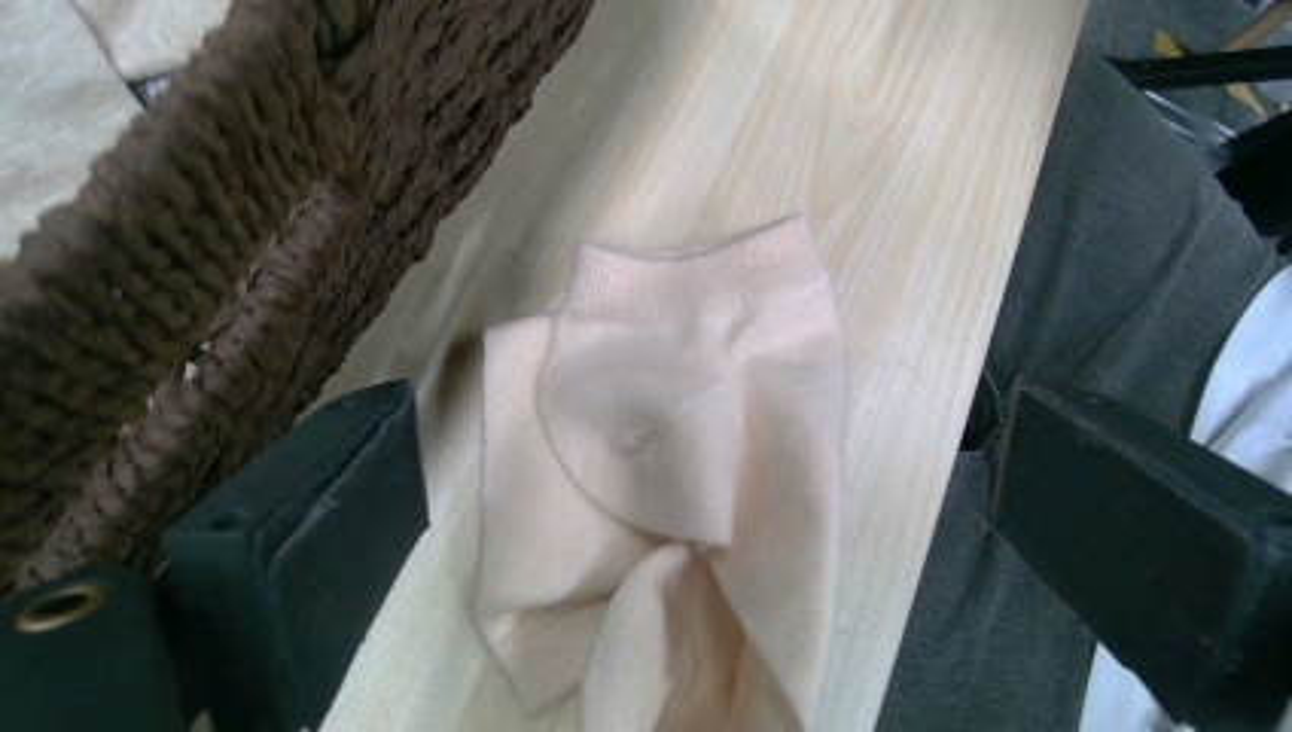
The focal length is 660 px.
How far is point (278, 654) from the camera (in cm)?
6.1
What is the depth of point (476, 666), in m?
0.166
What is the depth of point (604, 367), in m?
0.161
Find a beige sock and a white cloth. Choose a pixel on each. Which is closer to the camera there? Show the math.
Beige sock: at (665, 394), depth ≈ 15.4 cm
White cloth: at (1244, 410), depth ≈ 28.5 cm
Compare the depths: 15.4 < 28.5
Answer: beige sock
